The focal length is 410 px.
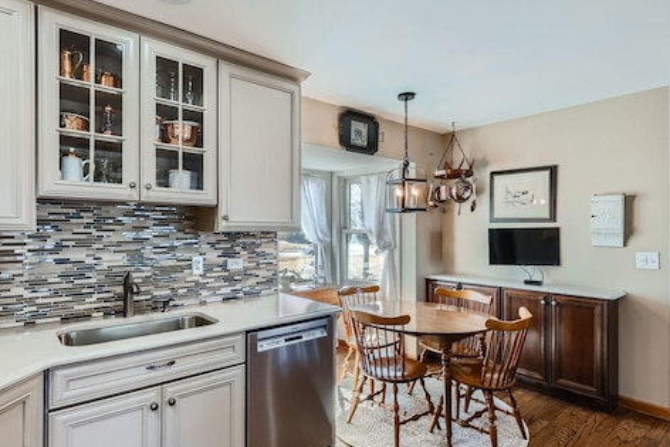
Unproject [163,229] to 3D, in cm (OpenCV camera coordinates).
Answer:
(-105, 4, 242)

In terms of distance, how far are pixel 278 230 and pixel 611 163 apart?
9.14ft

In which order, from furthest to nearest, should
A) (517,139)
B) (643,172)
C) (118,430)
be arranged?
1. (517,139)
2. (643,172)
3. (118,430)

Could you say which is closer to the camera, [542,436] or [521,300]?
[542,436]

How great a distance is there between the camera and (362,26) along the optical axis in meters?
2.21

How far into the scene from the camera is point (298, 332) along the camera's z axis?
7.47ft

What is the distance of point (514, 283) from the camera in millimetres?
3806

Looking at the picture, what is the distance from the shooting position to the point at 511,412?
10.3ft

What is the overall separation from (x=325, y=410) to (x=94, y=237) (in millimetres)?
1664

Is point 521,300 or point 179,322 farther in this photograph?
point 521,300

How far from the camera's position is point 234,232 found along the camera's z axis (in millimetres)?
2667

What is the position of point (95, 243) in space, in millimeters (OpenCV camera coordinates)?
(-1312, 110, 2139)

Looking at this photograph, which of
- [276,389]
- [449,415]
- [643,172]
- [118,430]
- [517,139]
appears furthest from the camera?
[517,139]

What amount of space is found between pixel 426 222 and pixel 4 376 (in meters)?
3.78

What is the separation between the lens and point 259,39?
7.60 feet

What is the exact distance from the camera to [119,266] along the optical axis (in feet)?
7.29

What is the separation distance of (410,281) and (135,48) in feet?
10.7

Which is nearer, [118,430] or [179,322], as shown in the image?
[118,430]

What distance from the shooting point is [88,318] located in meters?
2.09

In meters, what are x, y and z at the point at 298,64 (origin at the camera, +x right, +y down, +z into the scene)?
(-0.24, -1.03, 2.68)

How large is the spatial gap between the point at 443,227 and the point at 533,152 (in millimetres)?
1155

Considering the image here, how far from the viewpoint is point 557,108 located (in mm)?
3793

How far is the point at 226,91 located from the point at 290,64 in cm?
51
